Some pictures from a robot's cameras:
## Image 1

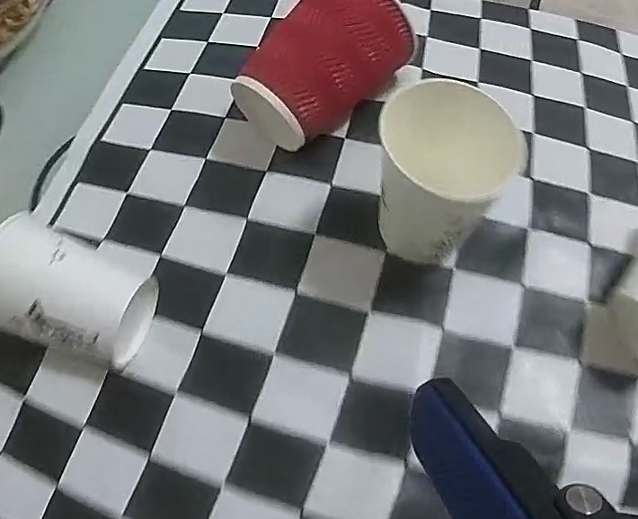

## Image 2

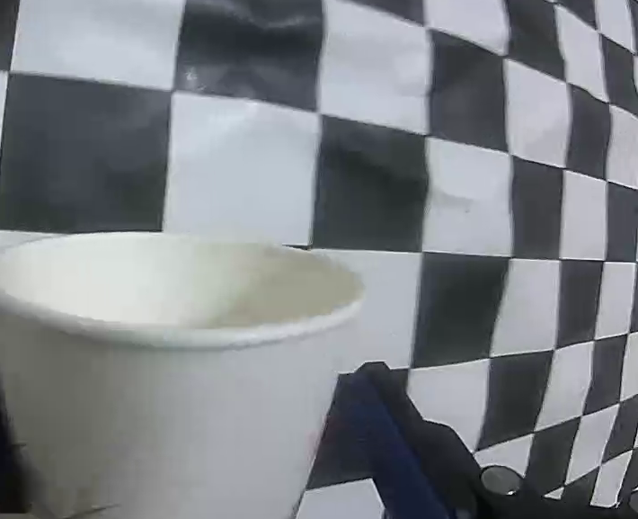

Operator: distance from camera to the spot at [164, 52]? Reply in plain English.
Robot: The range from the camera to the spot at [164, 52] is 13.4 cm.
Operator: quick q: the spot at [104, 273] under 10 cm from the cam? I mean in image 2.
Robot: no
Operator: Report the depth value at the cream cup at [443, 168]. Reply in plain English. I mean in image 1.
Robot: In camera coordinates, the cream cup at [443, 168] has a depth of 27.4 cm.
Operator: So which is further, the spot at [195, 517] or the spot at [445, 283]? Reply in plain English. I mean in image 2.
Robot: For the spot at [195, 517] versus the spot at [445, 283], the deeper object is the spot at [445, 283].
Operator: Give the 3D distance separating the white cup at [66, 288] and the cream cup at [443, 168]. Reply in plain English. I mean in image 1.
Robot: The straight-line distance between the white cup at [66, 288] and the cream cup at [443, 168] is 20.3 cm.
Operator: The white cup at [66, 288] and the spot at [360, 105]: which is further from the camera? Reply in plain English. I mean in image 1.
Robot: Ranking the white cup at [66, 288] and the spot at [360, 105] by depth, the farther comes out as the spot at [360, 105].
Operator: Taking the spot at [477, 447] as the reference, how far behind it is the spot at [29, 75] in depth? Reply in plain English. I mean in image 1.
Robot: Depth-wise, the spot at [29, 75] exceeds the spot at [477, 447] by 32.7 cm.
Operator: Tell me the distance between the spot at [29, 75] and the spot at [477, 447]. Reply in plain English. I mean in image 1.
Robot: distance from the spot at [29, 75] to the spot at [477, 447] is roughly 48.2 cm
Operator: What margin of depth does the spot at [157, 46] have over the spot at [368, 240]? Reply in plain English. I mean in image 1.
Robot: Behind the spot at [368, 240], at a greater camera distance, sits the spot at [157, 46], by 9.2 cm.
